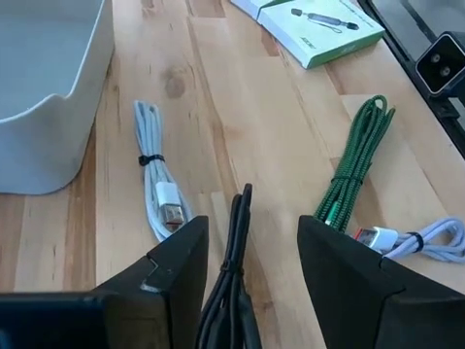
### what's the side-to-side gap from the fingers to the grey bin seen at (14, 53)
Answer in centimetres. Answer in JSON. Count left as positive.
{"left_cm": 19.8}

### In the image, to point at the grey bin, up or down for the end effector? Answer in JSON.
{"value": "up"}

### Report the distance the grey bin lies ahead of the fingertips along the gripper's heading. Answer in centimetres. Answer in JSON.
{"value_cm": 19.0}

